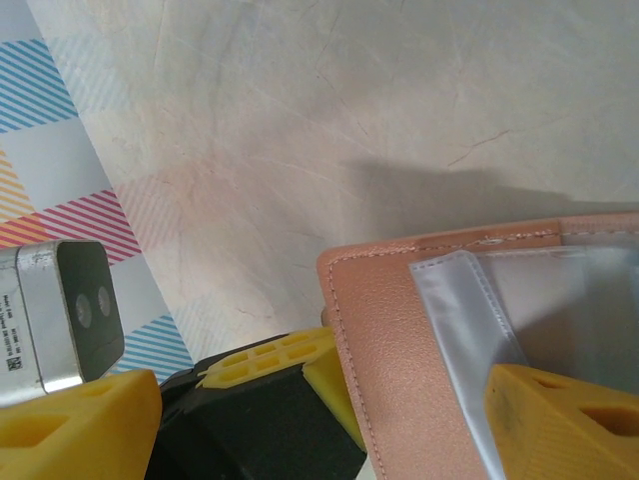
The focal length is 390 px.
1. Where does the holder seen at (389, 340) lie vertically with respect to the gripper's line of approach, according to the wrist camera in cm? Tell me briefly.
That's 0.4 centimeters up, gripper frame.
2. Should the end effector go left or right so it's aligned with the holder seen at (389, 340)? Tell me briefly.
My answer: right.
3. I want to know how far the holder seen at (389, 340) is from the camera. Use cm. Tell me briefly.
I'd estimate 10.2 centimeters.
